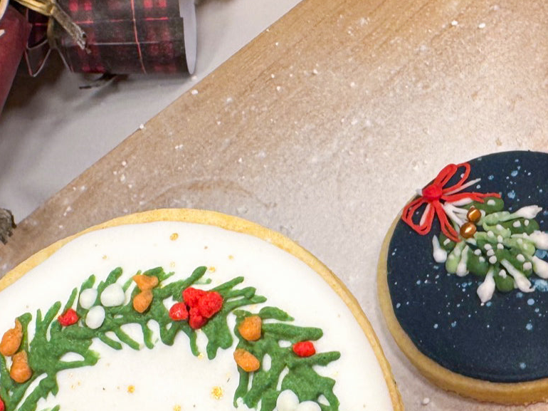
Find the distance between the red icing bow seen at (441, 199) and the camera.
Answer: Somewhere near 20.8 cm.
